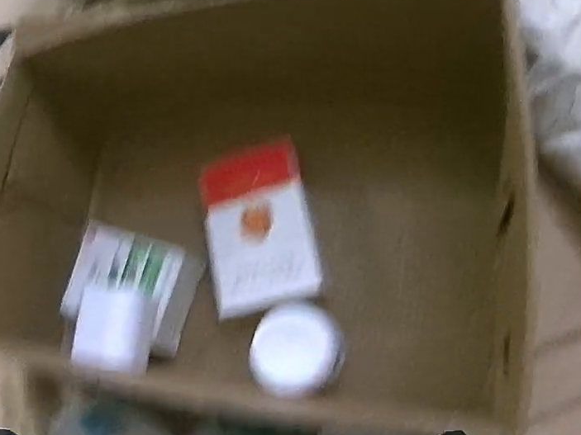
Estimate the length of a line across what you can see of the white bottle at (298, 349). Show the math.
Real size ≈ 4.2 cm
Edges: (249, 349), (341, 349)
Size in the image = 341 - 249 = 92 px
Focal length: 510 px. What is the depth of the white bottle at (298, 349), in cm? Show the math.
Depth = focal length * real size / size in the image = 510 * 4.2 / 92 = 23.3 cm
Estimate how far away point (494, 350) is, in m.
0.215
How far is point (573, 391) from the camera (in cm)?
20.5
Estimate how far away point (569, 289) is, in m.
0.223
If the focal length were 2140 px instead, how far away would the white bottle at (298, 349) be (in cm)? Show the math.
Depth = focal length * real size / size in the image = 2140 * 4.2 / 92 = 97.7 cm
